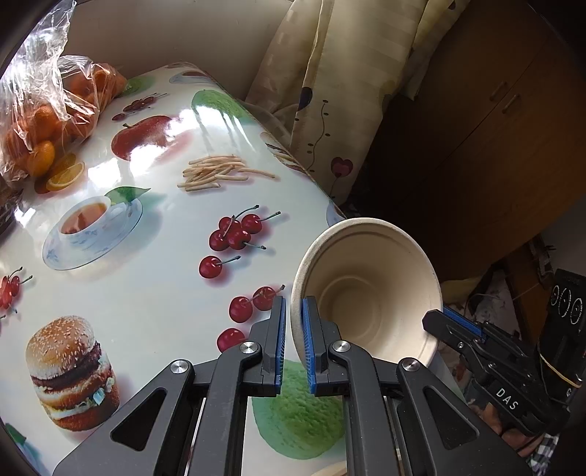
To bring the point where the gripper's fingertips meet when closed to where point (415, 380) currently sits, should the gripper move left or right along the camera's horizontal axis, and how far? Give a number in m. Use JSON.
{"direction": "right", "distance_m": 0.041}

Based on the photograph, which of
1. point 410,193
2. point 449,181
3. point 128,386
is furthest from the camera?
point 410,193

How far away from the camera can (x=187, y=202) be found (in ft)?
0.588

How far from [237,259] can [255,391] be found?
0.384 ft

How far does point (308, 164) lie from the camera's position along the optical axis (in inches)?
15.28

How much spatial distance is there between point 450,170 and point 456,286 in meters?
0.432

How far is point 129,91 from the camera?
0.223m

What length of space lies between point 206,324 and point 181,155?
0.546 ft

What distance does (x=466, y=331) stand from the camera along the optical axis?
0.118 metres

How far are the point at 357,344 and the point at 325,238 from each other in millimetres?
96

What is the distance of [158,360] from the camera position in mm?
117

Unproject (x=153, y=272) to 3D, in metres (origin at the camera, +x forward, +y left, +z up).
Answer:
(0.143, 0.102, -0.020)

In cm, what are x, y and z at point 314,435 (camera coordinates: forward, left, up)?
(12.5, -1.7, -14.4)

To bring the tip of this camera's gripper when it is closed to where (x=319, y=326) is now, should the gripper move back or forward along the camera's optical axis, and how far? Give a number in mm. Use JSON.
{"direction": "back", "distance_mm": 38}

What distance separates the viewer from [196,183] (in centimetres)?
19.0

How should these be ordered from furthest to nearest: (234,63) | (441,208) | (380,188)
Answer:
(380,188) → (441,208) → (234,63)

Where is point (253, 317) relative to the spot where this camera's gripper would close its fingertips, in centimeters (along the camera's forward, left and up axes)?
(2.6, 2.7, -1.7)

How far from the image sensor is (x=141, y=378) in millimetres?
105

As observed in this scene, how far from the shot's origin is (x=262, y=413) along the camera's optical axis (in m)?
0.124

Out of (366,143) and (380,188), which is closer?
(366,143)

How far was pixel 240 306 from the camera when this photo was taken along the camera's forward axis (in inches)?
6.18

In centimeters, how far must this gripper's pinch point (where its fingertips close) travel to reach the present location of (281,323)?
3.2

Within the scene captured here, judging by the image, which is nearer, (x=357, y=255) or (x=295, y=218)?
(x=357, y=255)

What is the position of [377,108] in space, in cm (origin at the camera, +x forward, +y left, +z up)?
(30.7, -14.5, 23.0)

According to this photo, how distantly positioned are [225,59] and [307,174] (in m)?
0.406

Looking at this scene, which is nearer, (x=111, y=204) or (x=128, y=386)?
(x=128, y=386)

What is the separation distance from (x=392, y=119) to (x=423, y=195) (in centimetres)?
29.8
